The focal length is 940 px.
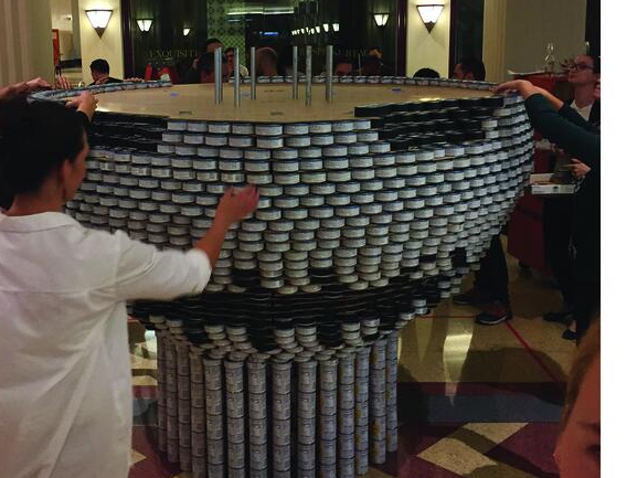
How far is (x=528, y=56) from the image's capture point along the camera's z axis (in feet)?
14.5

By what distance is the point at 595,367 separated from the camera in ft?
3.02

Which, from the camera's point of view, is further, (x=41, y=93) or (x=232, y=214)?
(x=41, y=93)

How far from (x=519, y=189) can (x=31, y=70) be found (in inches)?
47.5

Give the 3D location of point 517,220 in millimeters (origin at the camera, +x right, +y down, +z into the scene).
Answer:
(918, -86, 4450)

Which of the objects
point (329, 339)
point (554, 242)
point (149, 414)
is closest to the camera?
point (329, 339)

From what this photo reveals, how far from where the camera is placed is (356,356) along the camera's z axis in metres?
2.15

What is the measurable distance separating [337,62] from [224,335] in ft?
12.4

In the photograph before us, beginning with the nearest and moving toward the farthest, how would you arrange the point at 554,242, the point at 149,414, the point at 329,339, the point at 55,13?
the point at 329,339 < the point at 149,414 < the point at 554,242 < the point at 55,13

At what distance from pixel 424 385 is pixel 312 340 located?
1.18 meters

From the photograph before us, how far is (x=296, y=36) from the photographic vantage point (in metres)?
9.77

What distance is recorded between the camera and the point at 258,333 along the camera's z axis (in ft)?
5.74

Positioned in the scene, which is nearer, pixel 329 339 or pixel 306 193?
pixel 306 193

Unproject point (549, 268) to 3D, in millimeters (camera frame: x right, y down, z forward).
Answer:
(1020, 134, 4262)

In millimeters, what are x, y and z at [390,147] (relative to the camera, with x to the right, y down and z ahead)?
(105, -134, 1400)

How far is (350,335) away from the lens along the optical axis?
1.85 m

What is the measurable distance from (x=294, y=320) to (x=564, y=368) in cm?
168

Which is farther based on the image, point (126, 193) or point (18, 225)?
point (126, 193)

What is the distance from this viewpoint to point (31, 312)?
3.38 ft

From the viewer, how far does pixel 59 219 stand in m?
1.03

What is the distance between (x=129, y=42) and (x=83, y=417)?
833 cm

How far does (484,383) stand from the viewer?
2966 mm

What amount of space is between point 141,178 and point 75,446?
0.38 m
